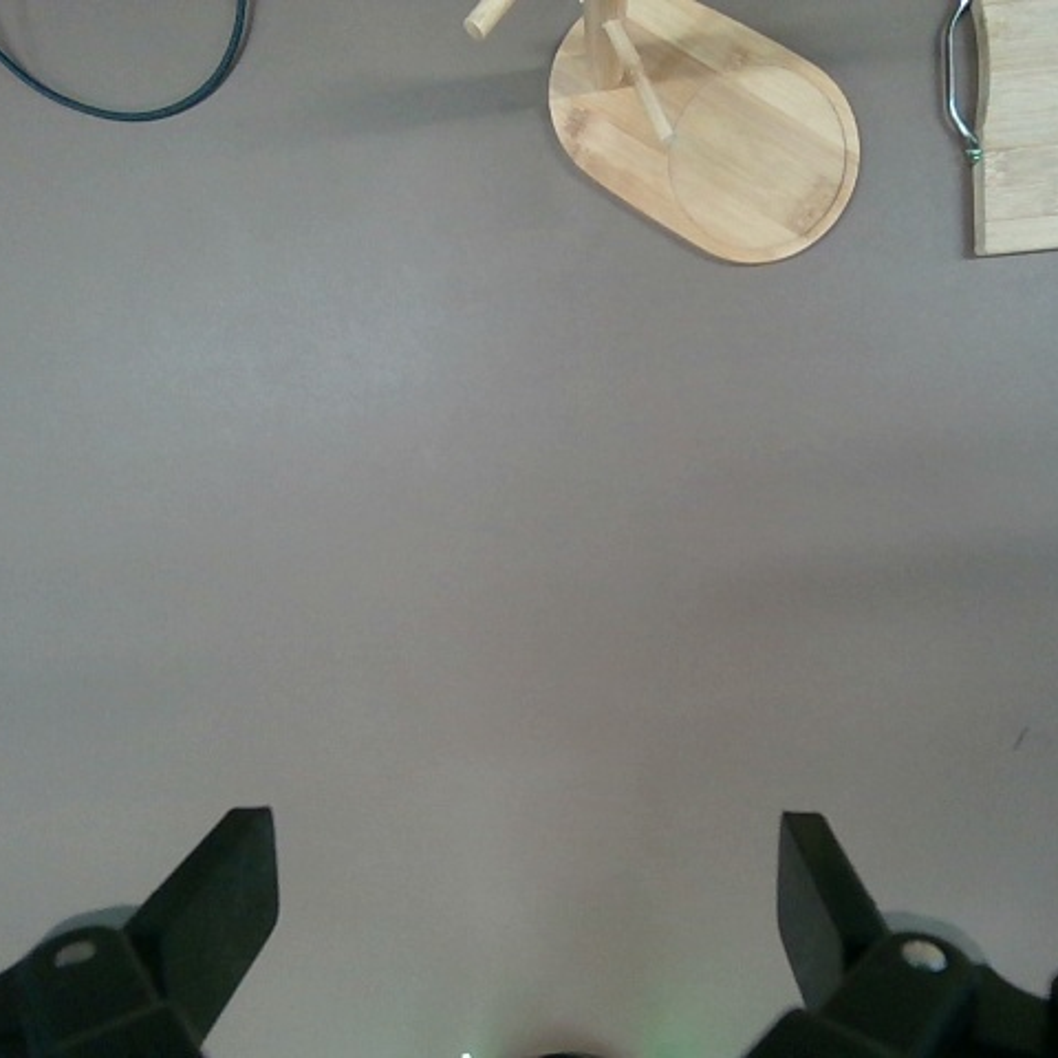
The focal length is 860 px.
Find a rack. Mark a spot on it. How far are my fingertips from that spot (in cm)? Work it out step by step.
Where the fingertips would meet: pixel (526, 861), depth ≈ 16.4 cm
Rack: pixel (717, 120), depth ≈ 57.0 cm
Forward = object depth − fingertip depth = 57.0 − 16.4 = 40.6 cm
Right of the fingertips ≈ 10.3 cm
Down from the fingertips ≈ -34.3 cm
Straight-line distance = √(forward² + right² + down²) = √(40.6² + 10.3² + (-34.3)²) = 54.1 cm
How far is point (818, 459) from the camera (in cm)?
61.7
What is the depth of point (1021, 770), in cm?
65.3
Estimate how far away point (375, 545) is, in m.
0.638
